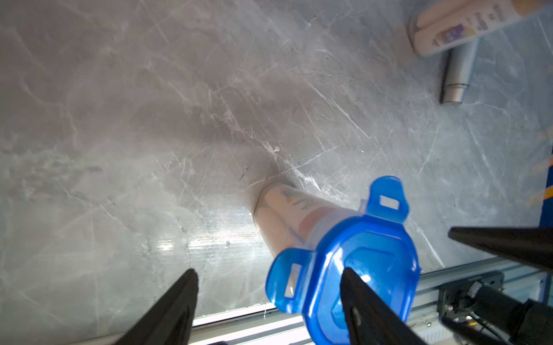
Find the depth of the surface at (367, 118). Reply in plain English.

Looks like 286 mm.

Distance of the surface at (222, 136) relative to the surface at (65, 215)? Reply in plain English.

Straight line: 167 mm.

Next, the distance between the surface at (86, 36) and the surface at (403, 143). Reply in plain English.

roughly 415 mm

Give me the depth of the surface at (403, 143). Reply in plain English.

It's roughly 313 mm from the lens.

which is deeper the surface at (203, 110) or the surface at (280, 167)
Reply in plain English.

The more distant is the surface at (280, 167).

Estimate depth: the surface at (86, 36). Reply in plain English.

It's 179 mm away.

